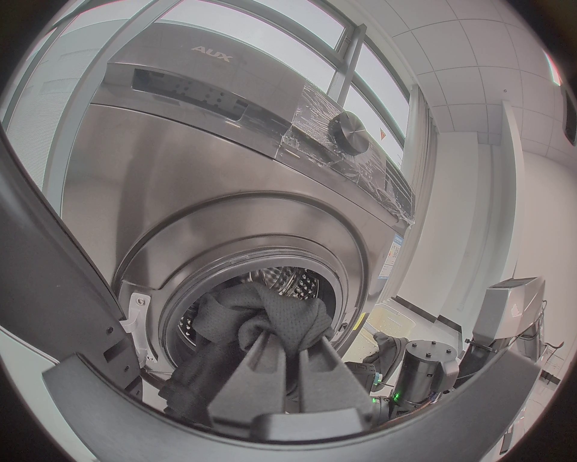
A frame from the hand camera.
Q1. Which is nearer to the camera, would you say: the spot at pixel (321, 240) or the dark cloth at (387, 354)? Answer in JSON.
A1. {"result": "spot at pixel (321, 240)"}

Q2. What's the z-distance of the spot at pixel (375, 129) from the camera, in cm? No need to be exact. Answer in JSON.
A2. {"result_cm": 127}

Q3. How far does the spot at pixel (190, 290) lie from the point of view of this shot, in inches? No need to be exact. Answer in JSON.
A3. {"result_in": 6}

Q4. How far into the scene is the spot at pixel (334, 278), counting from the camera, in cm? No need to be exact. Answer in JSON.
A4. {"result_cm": 24}

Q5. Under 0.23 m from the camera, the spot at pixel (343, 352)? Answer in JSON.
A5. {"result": false}

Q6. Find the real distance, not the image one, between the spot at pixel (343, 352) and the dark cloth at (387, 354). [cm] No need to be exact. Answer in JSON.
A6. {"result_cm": 27}

